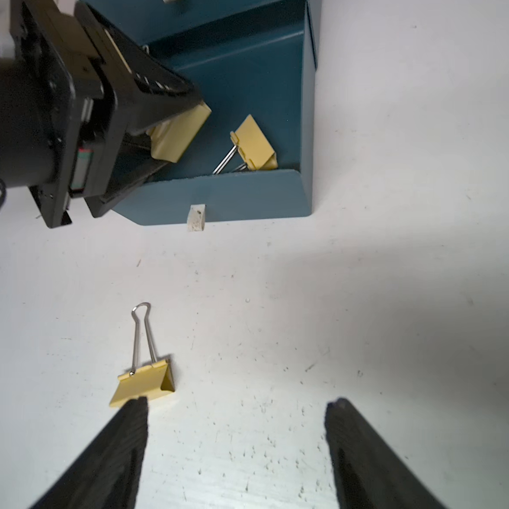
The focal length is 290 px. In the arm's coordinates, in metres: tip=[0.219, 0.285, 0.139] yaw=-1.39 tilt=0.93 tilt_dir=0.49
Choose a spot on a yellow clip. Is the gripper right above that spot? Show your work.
Yellow clip: pixel (148, 382)
Going straight down, the gripper lands at: (305, 396)
Gap right in the image ~ -0.125 m
Gap up in the image ~ 0.008 m
Image right, in the arm's axes = (cos(yaw), sin(yaw)) = (cos(-1.39), sin(-1.39)) = (0.180, -0.984)
Image up, in the arm's axes = (-sin(yaw), cos(yaw)) = (0.984, 0.180)
Move = gap right * image right + gap up * image up = -0.125 * (0.180, -0.984) + 0.008 * (0.984, 0.180) = (-0.015, 0.124) m
Target = tip + move = (0.219, 0.285) + (-0.015, 0.124) = (0.204, 0.409) m
Distance to move = sqrt((-0.015)**2 + 0.124**2) = 0.125 m
Lined up (within 0.02 m)? 0.125 >= 0.02, so no
